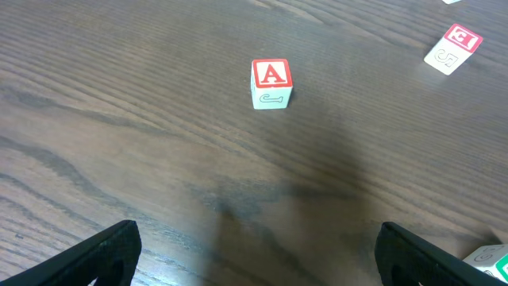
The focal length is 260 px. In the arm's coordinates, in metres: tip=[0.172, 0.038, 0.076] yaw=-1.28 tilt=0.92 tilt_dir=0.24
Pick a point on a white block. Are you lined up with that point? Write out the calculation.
White block: pixel (456, 47)
Where the gripper would land if lowered vertically: (245, 251)
Offset right in the image ≈ 0.192 m
Offset up in the image ≈ 0.176 m
Image right, in the arm's axes = (cos(yaw), sin(yaw)) = (cos(-1.28), sin(-1.28)) = (0.287, -0.958)
Image up, in the arm's axes = (-sin(yaw), cos(yaw)) = (0.958, 0.287)
Move = offset right × image right + offset up × image up = 0.192 × (0.287, -0.958) + 0.176 × (0.958, 0.287) = (0.224, -0.133) m
New position = tip + move = (0.172, 0.038) + (0.224, -0.133) = (0.396, -0.095) m
Distance to move = √(0.224² + (-0.133)²) = 0.261 m
Lined up (within 0.02 m)? 0.261 ≥ 0.02, so no
